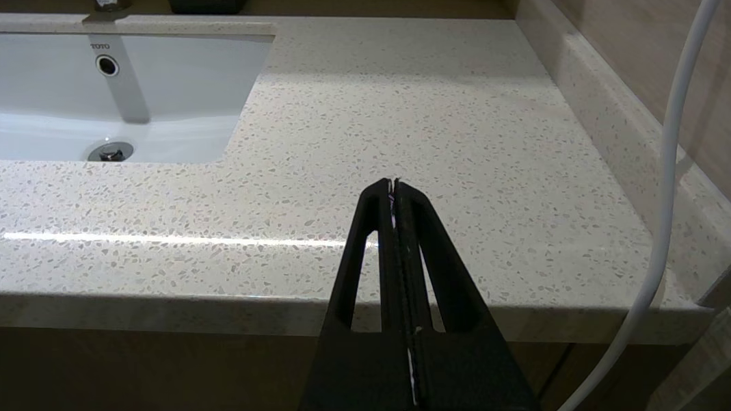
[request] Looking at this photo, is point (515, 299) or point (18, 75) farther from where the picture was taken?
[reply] point (18, 75)
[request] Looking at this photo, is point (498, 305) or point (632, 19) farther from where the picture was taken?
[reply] point (632, 19)
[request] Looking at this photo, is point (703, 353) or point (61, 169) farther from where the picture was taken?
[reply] point (61, 169)
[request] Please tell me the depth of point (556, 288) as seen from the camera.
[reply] 22.9 cm
